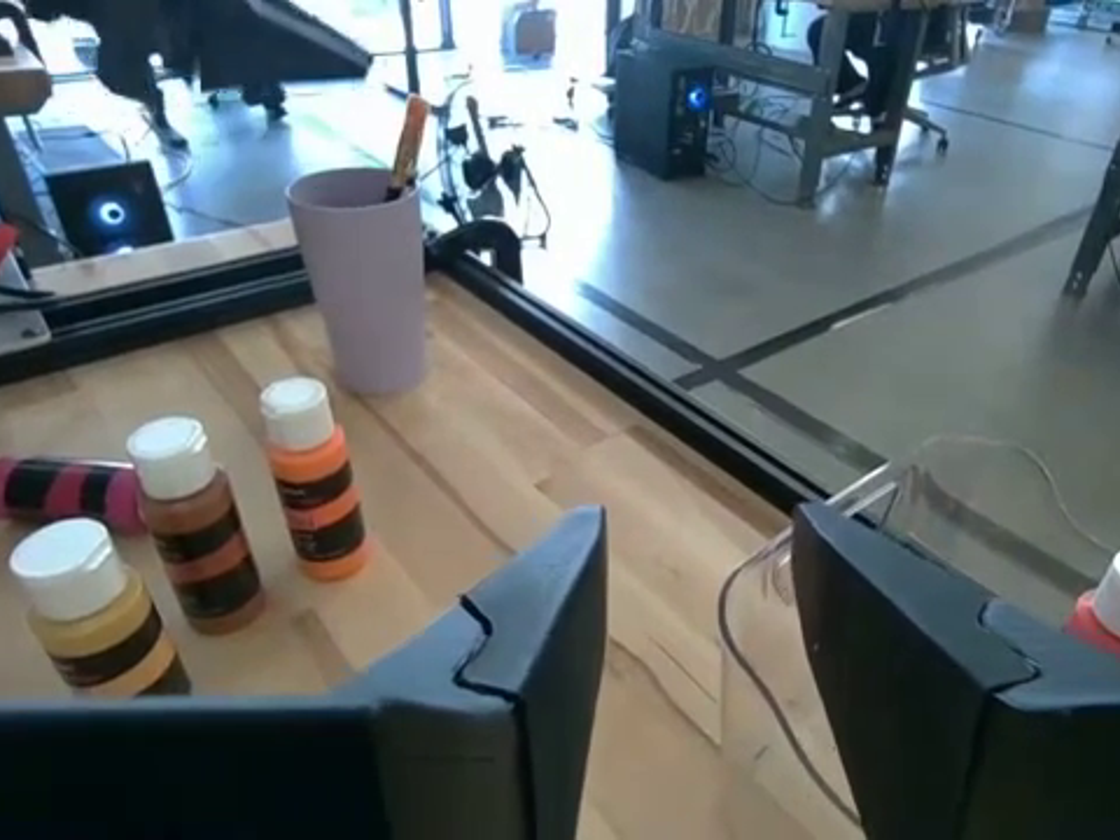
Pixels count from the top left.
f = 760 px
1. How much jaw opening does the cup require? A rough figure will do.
The width of the cup is 0.07 metres.
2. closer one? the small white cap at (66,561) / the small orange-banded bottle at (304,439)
Of the small white cap at (66,561) and the small orange-banded bottle at (304,439), the one in front from the camera's view is the small white cap.
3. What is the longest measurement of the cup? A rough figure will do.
The overall length of the cup works out to 0.14 metres.
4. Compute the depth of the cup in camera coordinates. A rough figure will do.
The scene depth at the cup is 0.44 metres.
